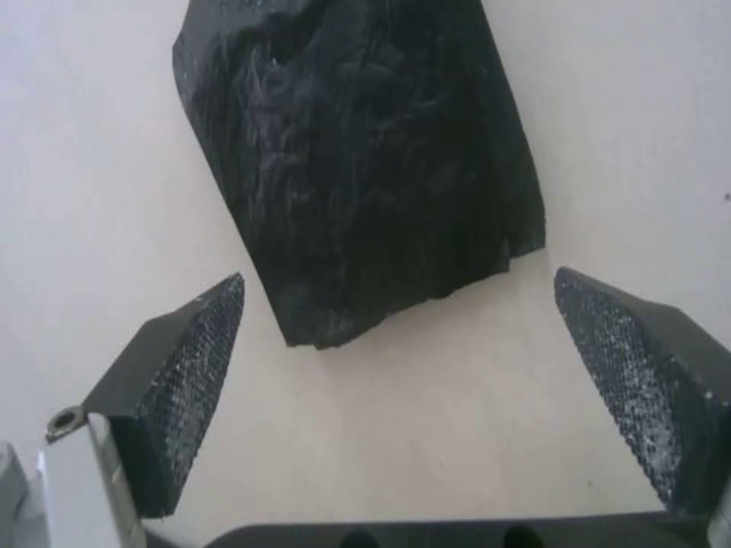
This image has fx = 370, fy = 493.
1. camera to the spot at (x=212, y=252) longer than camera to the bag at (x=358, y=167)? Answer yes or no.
yes
